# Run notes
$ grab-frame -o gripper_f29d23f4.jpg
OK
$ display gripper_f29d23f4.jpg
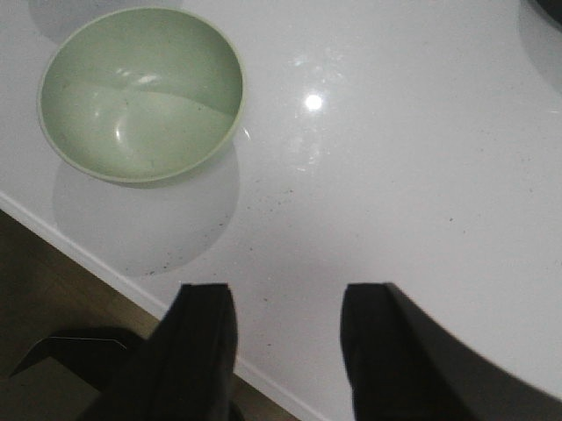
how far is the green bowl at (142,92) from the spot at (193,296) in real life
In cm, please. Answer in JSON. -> {"estimate_cm": 27}
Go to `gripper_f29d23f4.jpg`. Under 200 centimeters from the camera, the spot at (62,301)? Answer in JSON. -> {"estimate": true}
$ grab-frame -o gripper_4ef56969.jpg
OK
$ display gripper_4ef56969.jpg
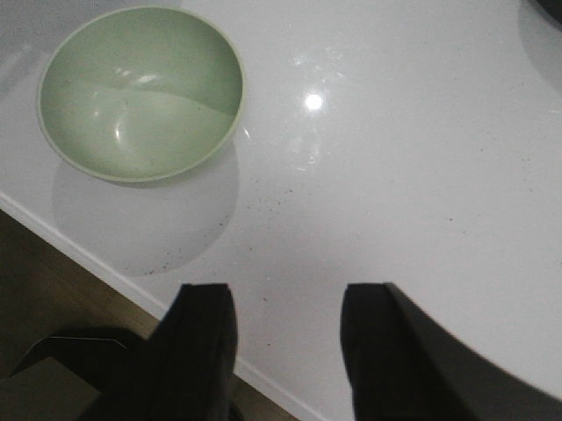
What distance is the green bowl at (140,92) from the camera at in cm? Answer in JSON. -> {"estimate_cm": 34}
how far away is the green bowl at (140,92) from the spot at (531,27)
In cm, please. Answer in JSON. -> {"estimate_cm": 34}
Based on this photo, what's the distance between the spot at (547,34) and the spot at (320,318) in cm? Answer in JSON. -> {"estimate_cm": 32}
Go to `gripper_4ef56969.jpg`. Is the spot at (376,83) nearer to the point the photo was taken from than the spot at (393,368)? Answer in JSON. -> {"estimate": false}
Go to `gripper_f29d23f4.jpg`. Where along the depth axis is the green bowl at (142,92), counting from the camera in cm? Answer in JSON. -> {"estimate_cm": 34}
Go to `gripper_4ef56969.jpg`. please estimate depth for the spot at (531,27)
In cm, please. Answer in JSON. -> {"estimate_cm": 38}
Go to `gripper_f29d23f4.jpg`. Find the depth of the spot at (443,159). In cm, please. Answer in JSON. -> {"estimate_cm": 34}
